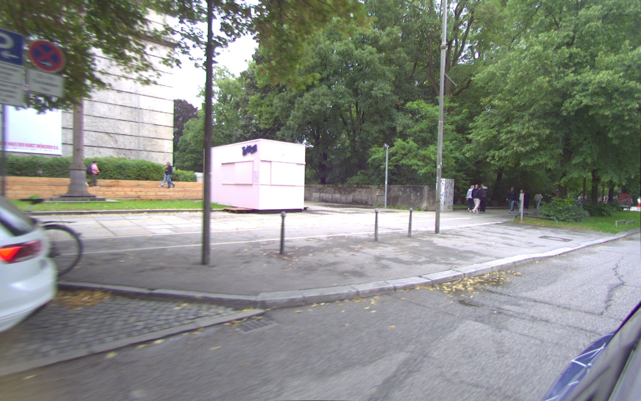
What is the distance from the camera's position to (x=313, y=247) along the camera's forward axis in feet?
24.8

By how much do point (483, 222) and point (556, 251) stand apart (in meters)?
6.34

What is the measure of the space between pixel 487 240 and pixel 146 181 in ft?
65.9

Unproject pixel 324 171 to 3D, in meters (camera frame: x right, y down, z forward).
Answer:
(0.76, -2.39, 33.24)

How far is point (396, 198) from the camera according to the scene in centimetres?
2142

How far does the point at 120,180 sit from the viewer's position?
2059 centimetres

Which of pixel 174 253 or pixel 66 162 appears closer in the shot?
pixel 174 253

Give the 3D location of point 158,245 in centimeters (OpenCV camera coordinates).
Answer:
(-334, 98, 699)

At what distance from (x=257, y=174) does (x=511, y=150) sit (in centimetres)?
1253

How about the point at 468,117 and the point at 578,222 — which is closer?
the point at 578,222

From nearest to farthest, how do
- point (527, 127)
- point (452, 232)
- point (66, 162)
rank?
point (452, 232) → point (527, 127) → point (66, 162)

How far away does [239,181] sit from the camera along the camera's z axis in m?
15.5

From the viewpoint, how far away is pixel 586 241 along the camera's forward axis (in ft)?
34.8

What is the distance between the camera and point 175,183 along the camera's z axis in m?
22.7

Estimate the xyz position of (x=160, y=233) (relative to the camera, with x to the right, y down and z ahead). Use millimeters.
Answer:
(-3969, 896, 8447)

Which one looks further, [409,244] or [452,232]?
[452,232]

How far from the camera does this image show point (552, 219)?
16.0 metres

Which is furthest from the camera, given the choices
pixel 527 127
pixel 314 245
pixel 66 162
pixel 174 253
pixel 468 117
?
pixel 468 117

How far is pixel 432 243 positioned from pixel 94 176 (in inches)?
761

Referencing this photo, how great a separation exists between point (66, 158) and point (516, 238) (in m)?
23.4

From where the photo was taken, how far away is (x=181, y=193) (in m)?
21.2

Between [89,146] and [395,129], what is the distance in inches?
899

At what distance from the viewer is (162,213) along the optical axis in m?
13.2
